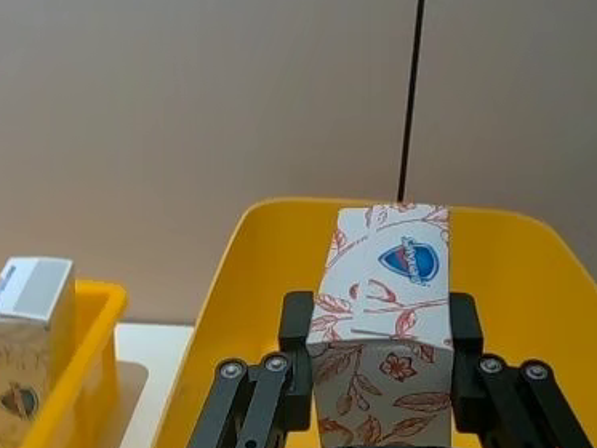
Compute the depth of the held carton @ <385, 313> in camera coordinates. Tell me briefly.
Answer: 15.5 centimetres from the camera.
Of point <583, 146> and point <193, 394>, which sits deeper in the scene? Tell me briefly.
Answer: point <583, 146>
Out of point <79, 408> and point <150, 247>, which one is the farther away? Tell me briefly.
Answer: Probably point <150, 247>.
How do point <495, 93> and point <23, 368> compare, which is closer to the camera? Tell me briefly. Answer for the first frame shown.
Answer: The closer one is point <23, 368>.
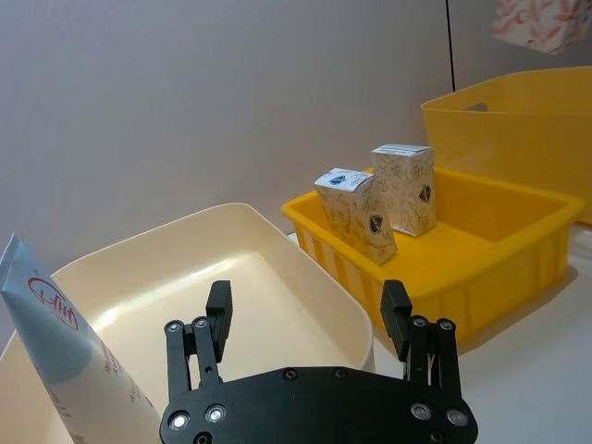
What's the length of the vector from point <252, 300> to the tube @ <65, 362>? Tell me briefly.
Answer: 23.1 centimetres
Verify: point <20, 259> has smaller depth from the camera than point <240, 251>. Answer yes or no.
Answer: yes
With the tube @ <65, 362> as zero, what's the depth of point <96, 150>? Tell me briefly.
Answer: Around 22.6 centimetres deeper.
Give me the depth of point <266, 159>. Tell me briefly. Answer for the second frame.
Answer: 48.9 centimetres or so.
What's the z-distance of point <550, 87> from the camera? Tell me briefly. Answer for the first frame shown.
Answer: 40.1 centimetres, roughly.
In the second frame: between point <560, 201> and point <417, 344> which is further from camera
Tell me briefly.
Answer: It's point <560, 201>.
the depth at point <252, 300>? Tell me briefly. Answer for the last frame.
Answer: 40.2 centimetres or so.
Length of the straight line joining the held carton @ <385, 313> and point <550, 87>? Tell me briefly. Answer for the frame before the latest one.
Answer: That's roughly 30.7 centimetres.
